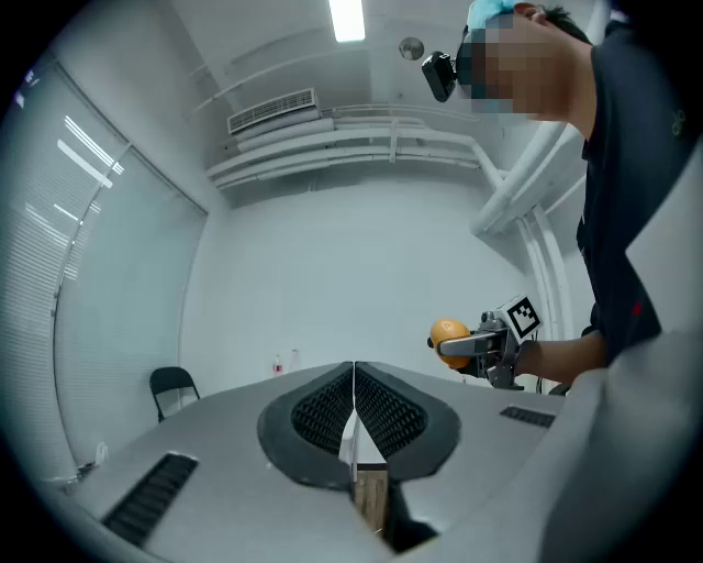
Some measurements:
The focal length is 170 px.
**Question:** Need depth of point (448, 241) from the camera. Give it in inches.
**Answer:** approx. 56.7 in

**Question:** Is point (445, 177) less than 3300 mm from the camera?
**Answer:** yes

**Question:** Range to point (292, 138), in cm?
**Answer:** approx. 129.0 cm

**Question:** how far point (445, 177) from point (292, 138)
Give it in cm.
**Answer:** approx. 181.8 cm

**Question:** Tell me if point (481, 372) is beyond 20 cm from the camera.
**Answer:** yes

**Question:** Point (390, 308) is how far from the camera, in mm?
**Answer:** approx. 1291 mm

